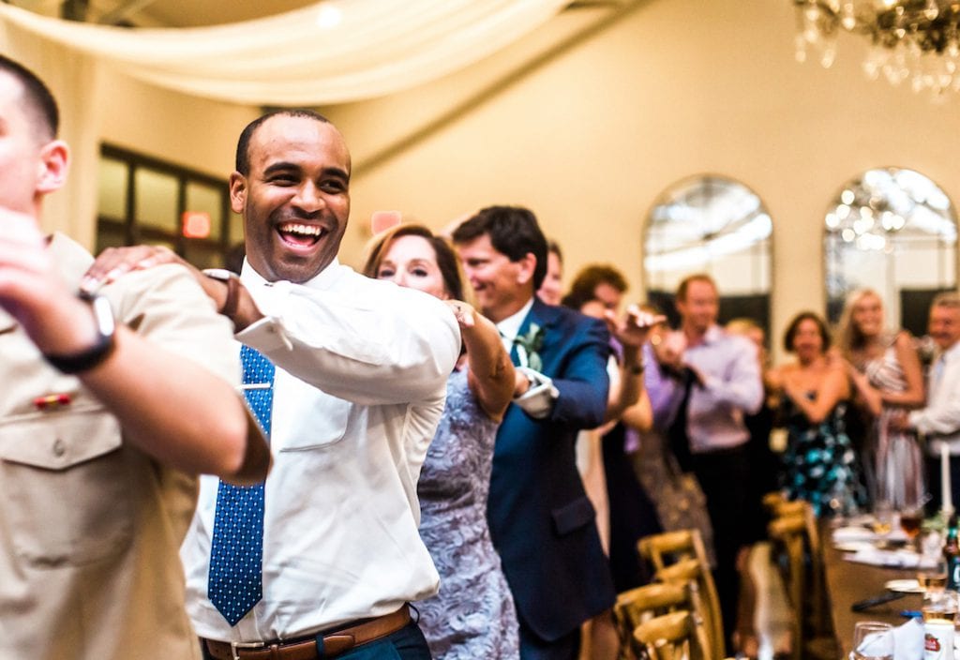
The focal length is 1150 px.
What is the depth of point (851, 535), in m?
4.34
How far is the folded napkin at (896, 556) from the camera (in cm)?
373.4
